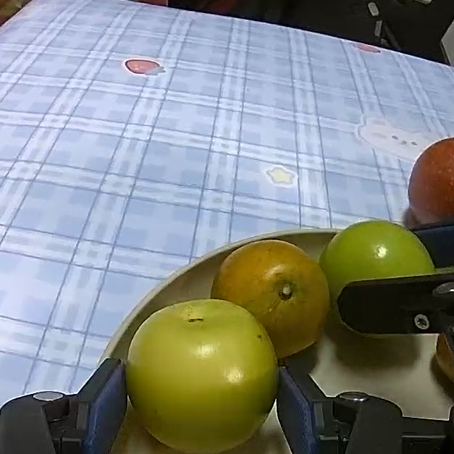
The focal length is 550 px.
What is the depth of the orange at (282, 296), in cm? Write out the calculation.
Real size ≈ 4.2 cm
Endpoints: (234, 252), (322, 332)
Size in pixels = √((322 - 234)² + (332 - 252)²) = 119 px
Distance from the camera = focal length · real size / size in pixels = 550 · 4.2 / 119 = 19.4 cm
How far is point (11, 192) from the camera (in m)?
0.266
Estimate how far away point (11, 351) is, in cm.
20.0
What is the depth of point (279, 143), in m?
0.328
